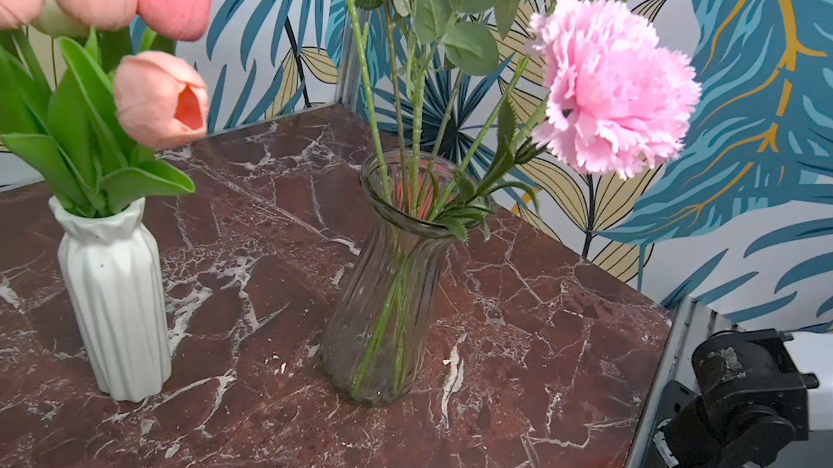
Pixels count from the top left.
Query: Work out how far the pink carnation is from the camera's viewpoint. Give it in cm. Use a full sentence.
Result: As far as I can tell, the pink carnation is 16.0 centimeters from the camera.
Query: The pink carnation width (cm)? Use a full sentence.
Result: Side to side, the width of the pink carnation is about 6.2 centimeters.
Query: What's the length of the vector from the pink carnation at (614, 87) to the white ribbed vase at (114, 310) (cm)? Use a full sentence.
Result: The Euclidean distance from the pink carnation to the white ribbed vase measures 32.3 centimeters.
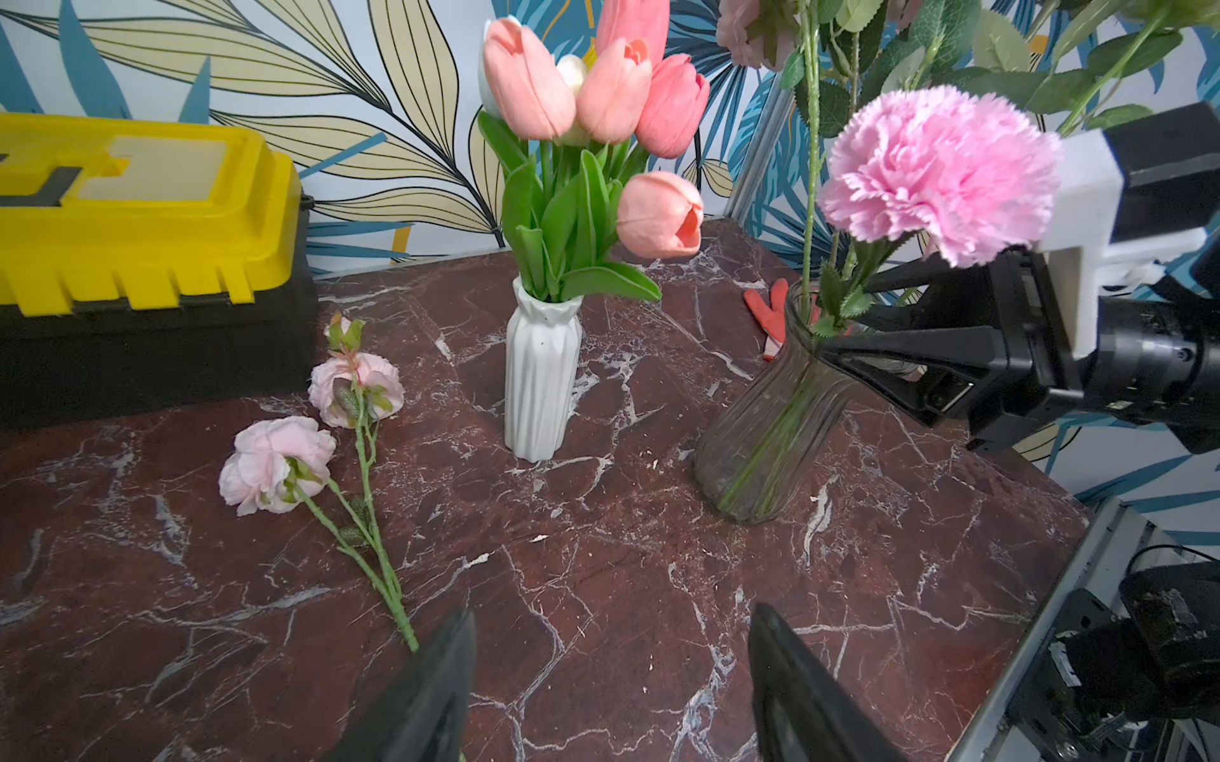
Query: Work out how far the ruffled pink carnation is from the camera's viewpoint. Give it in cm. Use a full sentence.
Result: As far as I can tell, the ruffled pink carnation is 14.7 centimeters from the camera.
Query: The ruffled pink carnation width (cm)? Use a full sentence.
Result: Side to side, the width of the ruffled pink carnation is about 4.8 centimeters.
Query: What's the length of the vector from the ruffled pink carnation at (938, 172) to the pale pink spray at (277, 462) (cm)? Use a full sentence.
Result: The Euclidean distance from the ruffled pink carnation to the pale pink spray measures 42.8 centimeters.
